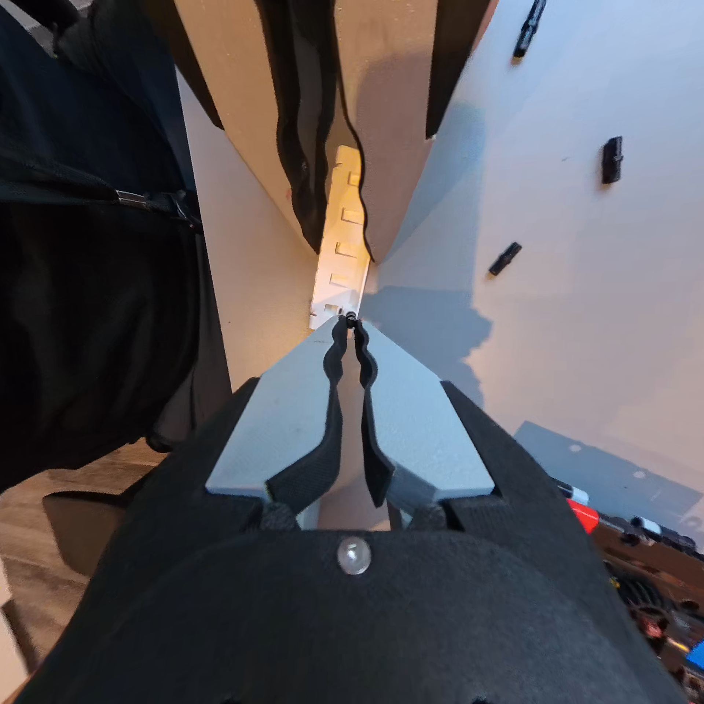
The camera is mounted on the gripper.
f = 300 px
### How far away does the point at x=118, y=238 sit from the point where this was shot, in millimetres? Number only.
201

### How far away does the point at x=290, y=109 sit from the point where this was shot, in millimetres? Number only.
100

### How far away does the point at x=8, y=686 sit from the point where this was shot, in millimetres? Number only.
1753

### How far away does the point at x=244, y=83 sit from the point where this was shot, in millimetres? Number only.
91

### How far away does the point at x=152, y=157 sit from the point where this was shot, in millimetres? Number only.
233

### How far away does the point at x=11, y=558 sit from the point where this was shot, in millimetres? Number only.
1727

